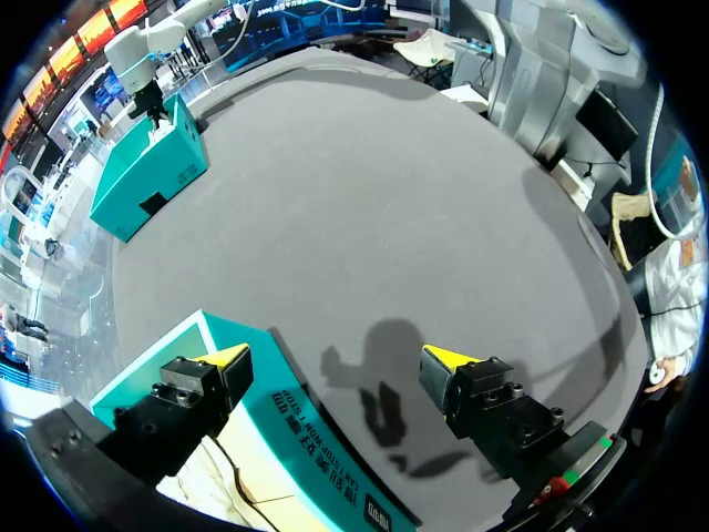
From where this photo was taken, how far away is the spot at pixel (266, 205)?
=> 36.5 cm
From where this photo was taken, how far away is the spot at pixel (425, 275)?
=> 29.5 cm
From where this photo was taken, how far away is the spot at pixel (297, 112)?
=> 46.9 cm
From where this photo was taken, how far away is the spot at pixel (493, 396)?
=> 6.1 cm
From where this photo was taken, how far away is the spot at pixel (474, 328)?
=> 26.1 cm
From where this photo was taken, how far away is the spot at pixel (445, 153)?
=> 37.1 cm
